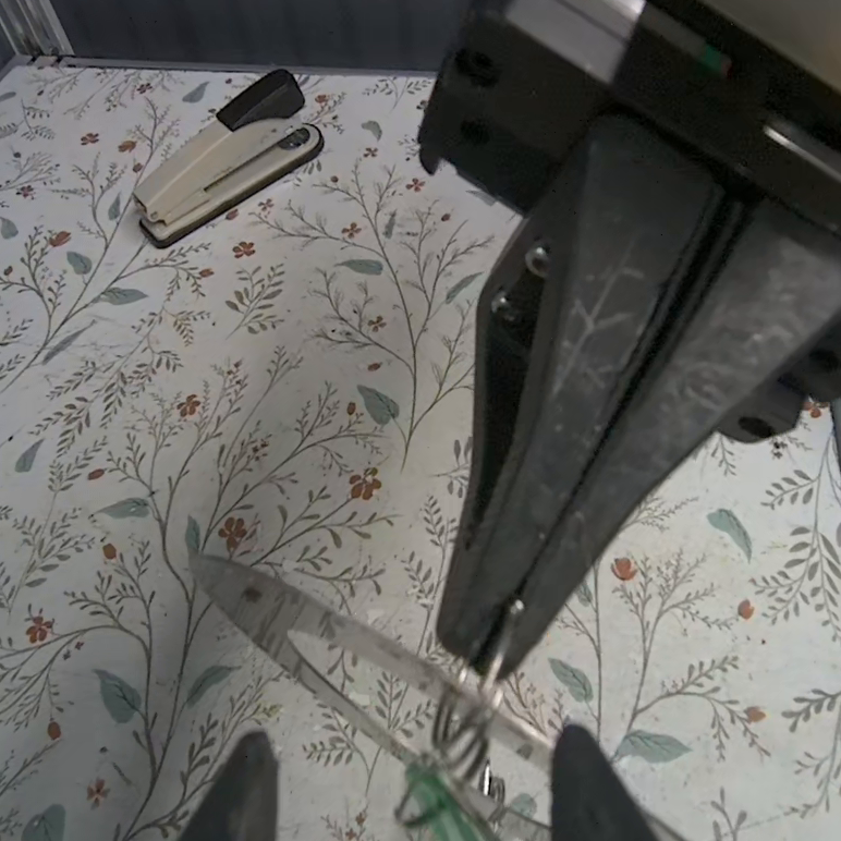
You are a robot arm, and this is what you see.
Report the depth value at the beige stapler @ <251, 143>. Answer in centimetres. 55 cm
